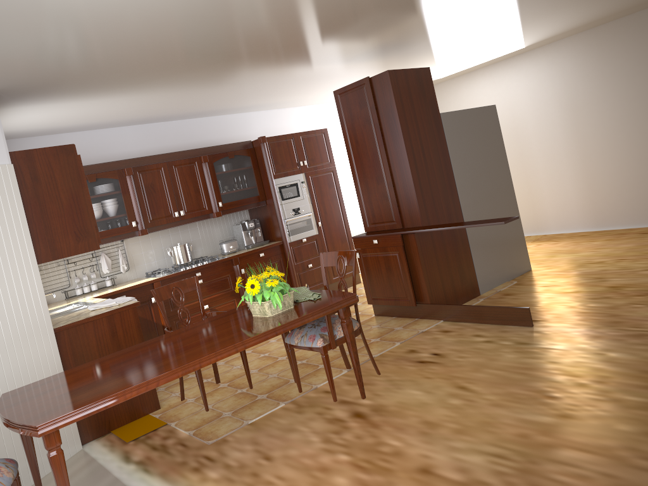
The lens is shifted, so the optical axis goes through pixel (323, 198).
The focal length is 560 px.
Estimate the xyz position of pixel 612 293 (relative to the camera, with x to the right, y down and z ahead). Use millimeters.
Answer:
(2288, 758, 4430)

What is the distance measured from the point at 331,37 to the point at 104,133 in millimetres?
2951

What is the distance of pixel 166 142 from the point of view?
20.9 ft

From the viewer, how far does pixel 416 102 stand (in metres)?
5.02

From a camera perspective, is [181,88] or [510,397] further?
[181,88]

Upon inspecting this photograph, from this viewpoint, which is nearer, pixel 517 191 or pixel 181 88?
pixel 181 88

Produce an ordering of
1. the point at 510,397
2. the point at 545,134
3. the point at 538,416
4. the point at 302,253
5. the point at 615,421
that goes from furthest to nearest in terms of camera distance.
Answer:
the point at 545,134, the point at 302,253, the point at 510,397, the point at 538,416, the point at 615,421

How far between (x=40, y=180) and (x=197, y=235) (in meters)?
2.72

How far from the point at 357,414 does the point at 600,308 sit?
6.90ft

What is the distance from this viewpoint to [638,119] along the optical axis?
6507 millimetres

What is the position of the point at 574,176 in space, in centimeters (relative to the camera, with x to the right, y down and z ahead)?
(324, -28, 721)

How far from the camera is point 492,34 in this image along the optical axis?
567cm

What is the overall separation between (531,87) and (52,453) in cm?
700

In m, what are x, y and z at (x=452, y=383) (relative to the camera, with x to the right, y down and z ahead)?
(0.78, 1.13, 3.41)

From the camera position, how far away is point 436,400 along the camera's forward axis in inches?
127

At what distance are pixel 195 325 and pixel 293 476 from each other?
3.05 ft

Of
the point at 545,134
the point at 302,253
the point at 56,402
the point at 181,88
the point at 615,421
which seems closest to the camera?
the point at 56,402

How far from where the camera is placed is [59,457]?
204 centimetres

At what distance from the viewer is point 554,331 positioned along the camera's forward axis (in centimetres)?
389

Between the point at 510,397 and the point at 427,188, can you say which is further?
the point at 427,188

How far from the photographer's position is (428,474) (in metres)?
2.49

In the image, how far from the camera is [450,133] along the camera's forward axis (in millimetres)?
5268

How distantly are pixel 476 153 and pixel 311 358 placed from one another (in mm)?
2541
